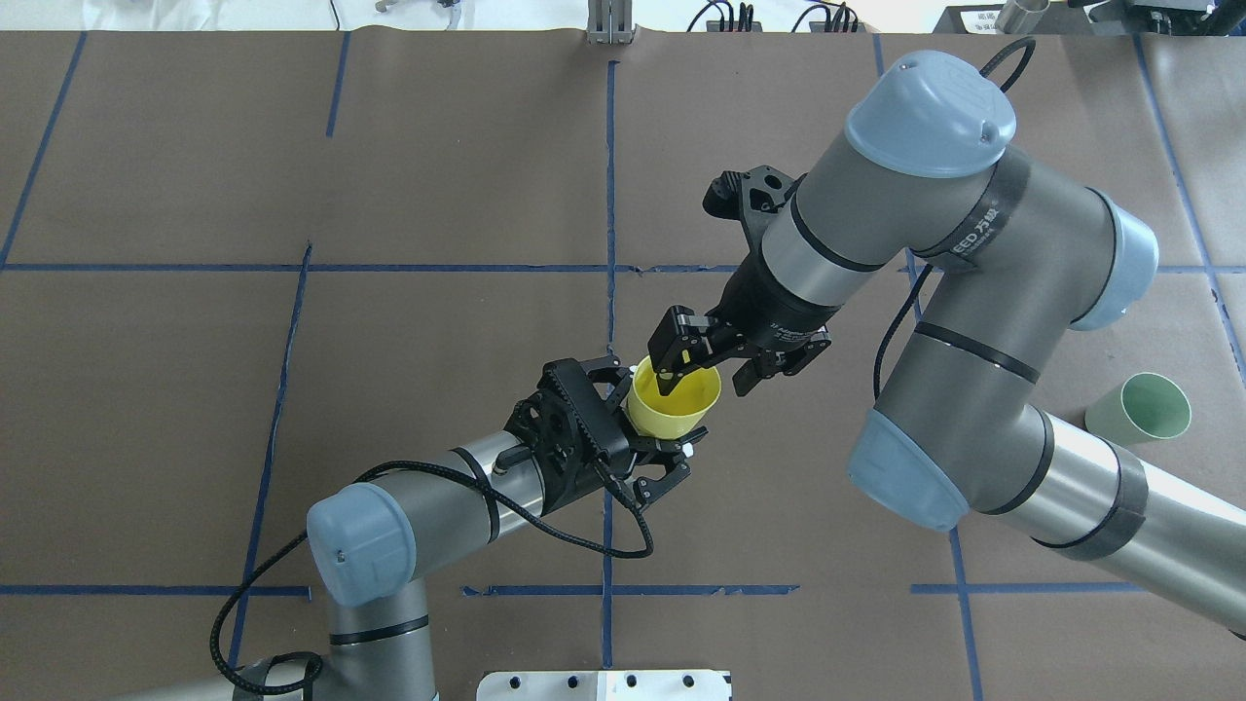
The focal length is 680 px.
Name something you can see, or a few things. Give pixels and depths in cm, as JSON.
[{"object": "aluminium frame post", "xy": [608, 21], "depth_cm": 99.0}, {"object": "green plastic cup", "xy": [1150, 405], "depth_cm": 80.1}]
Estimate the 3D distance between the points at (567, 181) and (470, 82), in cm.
22.7
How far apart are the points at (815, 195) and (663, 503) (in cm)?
47.1
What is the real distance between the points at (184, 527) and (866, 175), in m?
0.807
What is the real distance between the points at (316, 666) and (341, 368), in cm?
41.3
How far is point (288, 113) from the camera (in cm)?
97.8
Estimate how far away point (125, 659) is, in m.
0.728
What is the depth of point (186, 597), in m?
0.744
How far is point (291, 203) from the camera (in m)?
0.930
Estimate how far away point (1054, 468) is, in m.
0.396
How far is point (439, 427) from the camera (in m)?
0.820
